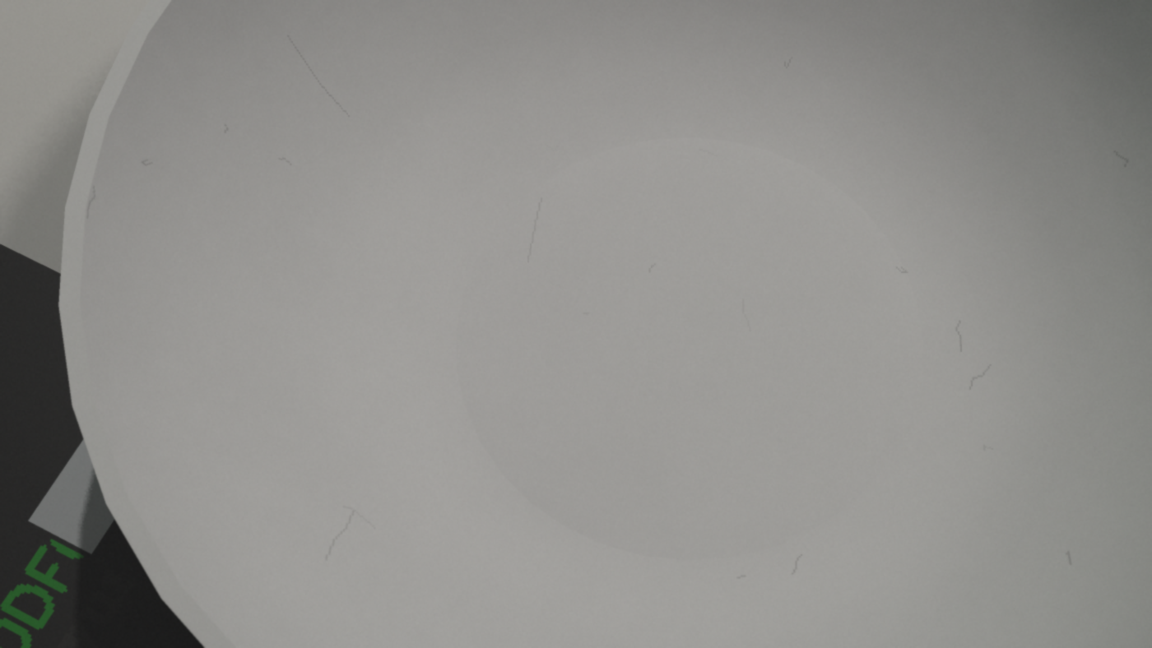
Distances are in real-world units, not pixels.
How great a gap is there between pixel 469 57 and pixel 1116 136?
0.11 m

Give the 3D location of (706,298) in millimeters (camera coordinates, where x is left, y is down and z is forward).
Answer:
(-21, -4, 337)

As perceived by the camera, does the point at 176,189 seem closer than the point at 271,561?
No

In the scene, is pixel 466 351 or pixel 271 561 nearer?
pixel 271 561

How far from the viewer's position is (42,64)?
0.36m

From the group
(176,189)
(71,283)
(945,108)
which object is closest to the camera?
(71,283)

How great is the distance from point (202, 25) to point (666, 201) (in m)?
0.08

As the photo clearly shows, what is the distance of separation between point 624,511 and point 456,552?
2.7 centimetres

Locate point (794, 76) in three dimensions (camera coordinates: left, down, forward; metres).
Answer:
(-0.037, -0.042, 0.353)

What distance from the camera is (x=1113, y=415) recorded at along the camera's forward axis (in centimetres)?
31.4

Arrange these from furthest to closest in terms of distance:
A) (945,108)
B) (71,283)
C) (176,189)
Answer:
(945,108) > (176,189) > (71,283)

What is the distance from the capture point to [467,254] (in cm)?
34.2

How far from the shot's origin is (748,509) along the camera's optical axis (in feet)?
1.05

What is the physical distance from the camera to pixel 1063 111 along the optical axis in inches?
13.19

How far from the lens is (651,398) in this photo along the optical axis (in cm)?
33.0

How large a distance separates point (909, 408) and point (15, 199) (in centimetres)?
15.5

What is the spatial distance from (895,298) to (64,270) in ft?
0.43

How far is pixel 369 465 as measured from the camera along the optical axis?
0.32 m

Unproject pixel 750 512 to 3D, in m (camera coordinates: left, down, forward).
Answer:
(-0.027, 0.029, 0.321)

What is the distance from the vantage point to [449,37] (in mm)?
349

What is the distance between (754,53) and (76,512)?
5.36 inches

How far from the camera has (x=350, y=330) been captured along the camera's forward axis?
33.3 cm
